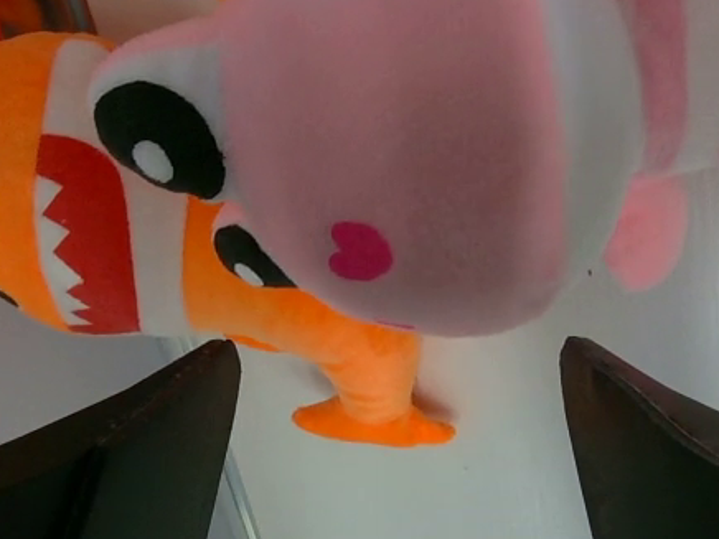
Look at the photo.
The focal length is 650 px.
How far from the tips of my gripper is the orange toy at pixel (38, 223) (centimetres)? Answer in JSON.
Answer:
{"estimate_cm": 13.0}
